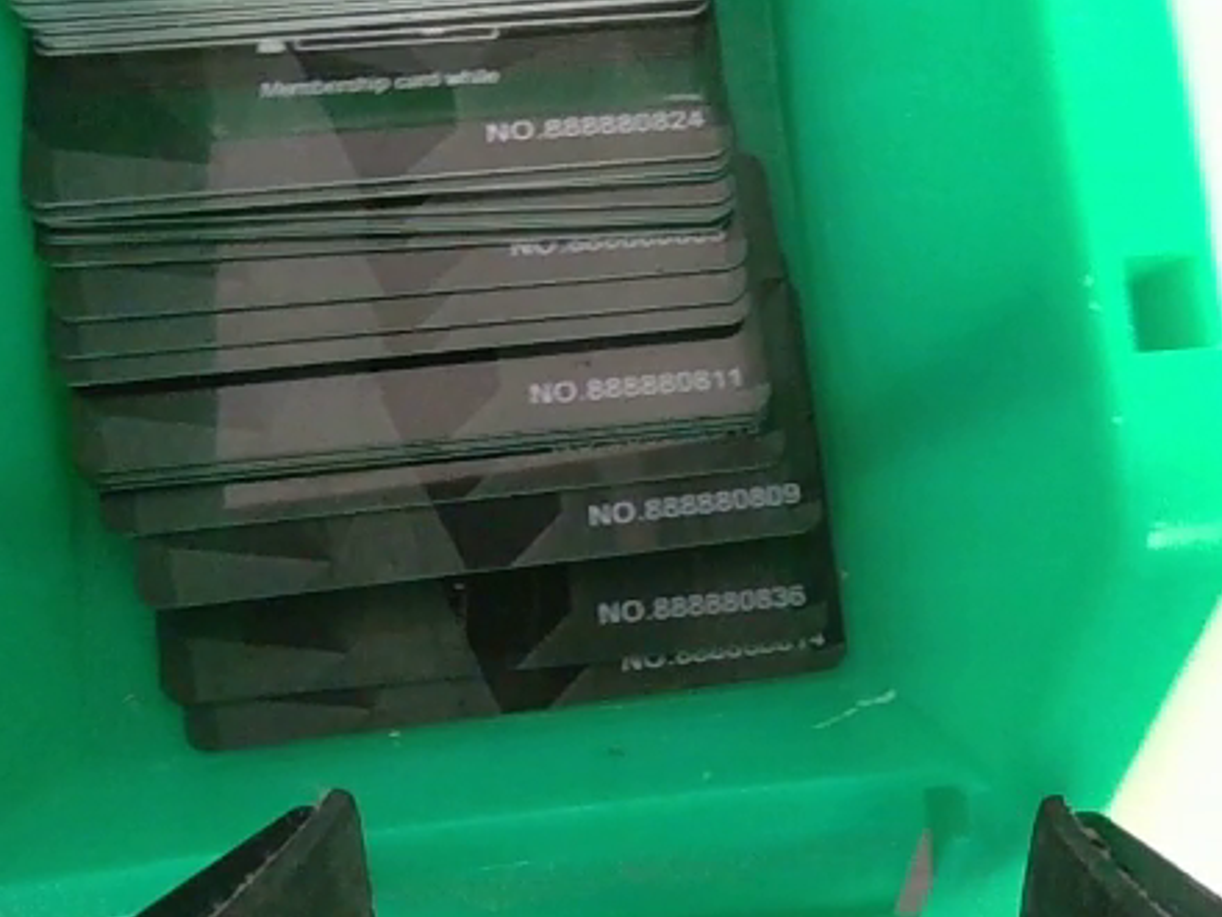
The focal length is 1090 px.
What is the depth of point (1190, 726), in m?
0.091
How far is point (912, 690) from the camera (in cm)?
12.5
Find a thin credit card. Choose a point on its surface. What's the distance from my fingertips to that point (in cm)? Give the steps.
Where the fingertips would meet: pixel (698, 868), depth ≈ 9.6 cm
Thin credit card: pixel (612, 609), depth ≈ 14.1 cm
Forward = object depth − fingertip depth = 14.1 − 9.6 = 4.5 cm
Right of the fingertips ≈ -1.1 cm
Down from the fingertips ≈ -1.8 cm
Total distance = √(forward² + right² + down²) = √(4.5² + (-1.1)² + (-1.8)²) = 5.0 cm
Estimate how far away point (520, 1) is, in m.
0.135
